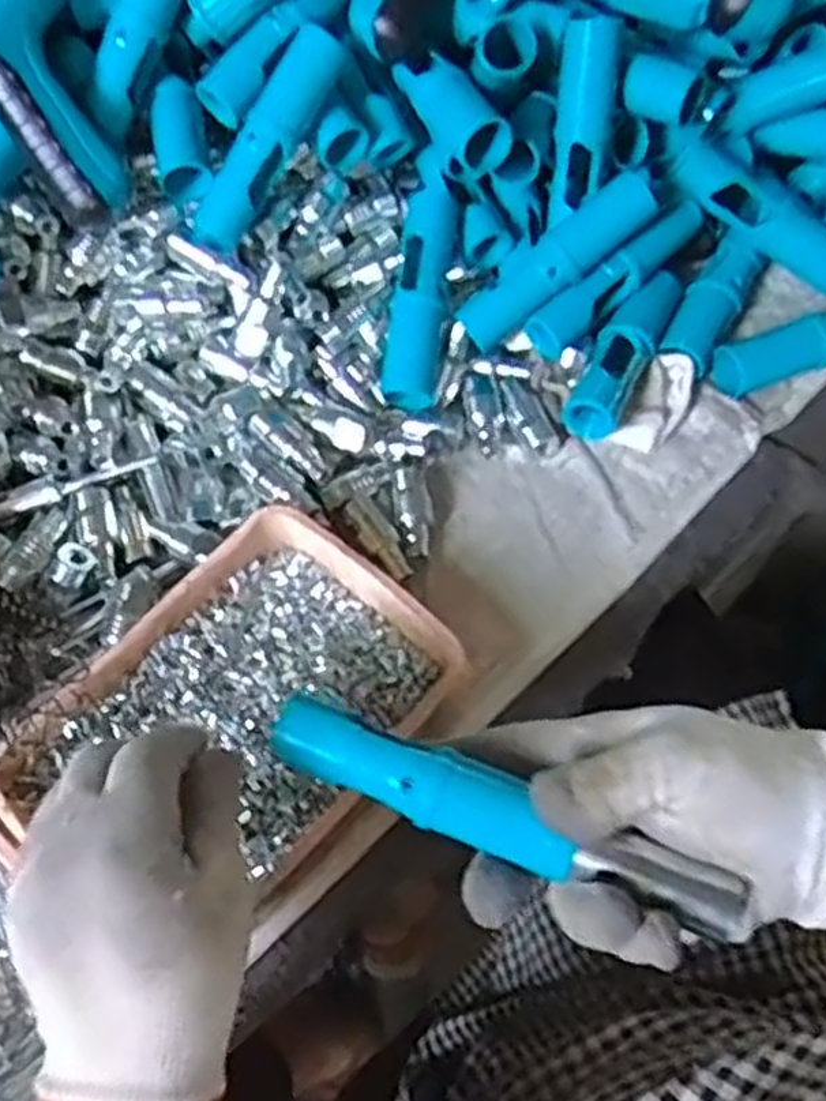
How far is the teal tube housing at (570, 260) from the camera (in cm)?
53.4
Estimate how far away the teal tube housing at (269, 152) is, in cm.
52.3
